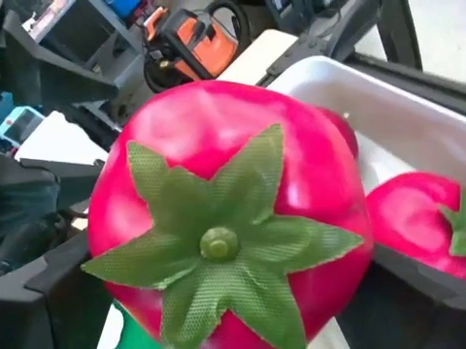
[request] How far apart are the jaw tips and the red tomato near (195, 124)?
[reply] Around 51 mm to the red tomato near (195, 124).
